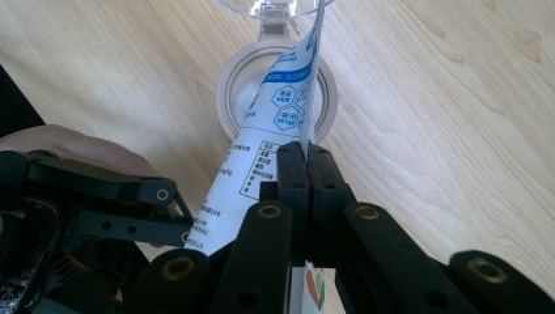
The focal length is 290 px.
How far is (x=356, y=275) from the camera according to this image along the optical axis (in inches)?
2.63

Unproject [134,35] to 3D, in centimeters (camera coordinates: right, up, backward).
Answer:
(-13.7, 11.6, -27.2)

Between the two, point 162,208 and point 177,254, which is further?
point 162,208

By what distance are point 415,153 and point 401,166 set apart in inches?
0.76

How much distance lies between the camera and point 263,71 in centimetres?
19.0

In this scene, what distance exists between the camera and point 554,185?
284mm

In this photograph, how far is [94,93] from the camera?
270 mm

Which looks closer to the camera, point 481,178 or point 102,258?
point 481,178

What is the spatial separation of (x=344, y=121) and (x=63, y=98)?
27.1cm

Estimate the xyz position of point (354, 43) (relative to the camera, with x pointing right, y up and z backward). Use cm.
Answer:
(7.5, 11.1, -27.8)

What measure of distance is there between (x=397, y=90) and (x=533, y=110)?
140 millimetres

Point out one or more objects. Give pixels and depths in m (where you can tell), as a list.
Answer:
- white printed bag [261,170]
- table [426,98]: 0.280 m
- clear glass container [275,5]
- round cream lid [229,85]: 0.183 m

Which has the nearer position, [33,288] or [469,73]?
[33,288]

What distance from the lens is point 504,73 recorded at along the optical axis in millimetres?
282

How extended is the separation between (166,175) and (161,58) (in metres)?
0.11

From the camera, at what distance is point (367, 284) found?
0.202 ft

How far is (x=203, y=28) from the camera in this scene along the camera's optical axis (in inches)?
10.76

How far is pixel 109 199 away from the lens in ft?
0.49
